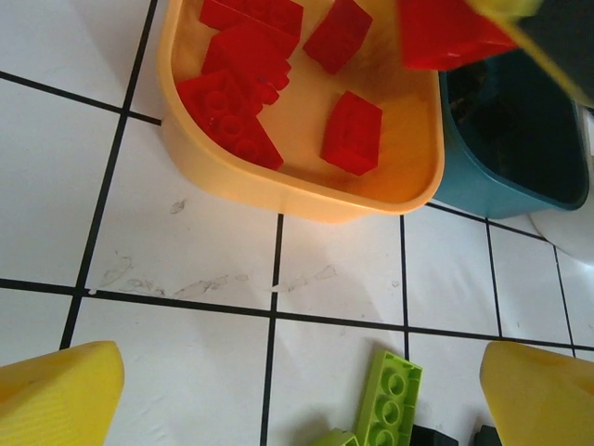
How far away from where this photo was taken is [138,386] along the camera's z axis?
0.171 meters

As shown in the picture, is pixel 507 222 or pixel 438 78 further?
pixel 507 222

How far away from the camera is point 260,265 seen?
216 mm

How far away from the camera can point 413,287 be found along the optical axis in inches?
10.42

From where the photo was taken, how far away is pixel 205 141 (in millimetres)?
148

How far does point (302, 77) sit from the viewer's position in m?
0.266

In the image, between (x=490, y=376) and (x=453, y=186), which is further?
(x=453, y=186)

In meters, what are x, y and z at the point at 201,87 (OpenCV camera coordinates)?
(-0.051, -0.075, 0.199)

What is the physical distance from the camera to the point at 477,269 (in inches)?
11.89

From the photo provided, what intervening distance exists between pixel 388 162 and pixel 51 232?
200mm

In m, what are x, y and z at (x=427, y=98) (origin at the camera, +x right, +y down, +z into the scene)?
(0.084, -0.081, 0.232)

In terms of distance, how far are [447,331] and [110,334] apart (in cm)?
22.3

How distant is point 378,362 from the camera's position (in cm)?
22.7

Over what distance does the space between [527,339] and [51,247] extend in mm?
350

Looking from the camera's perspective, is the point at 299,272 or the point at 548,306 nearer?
the point at 299,272

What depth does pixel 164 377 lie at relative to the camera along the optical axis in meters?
0.177

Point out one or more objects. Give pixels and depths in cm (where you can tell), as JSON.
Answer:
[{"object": "red brick", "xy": [445, 33]}, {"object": "lime brick", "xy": [390, 394], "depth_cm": 22.1}, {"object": "orange tub", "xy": [297, 200]}]

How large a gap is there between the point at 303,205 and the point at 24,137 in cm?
14.3
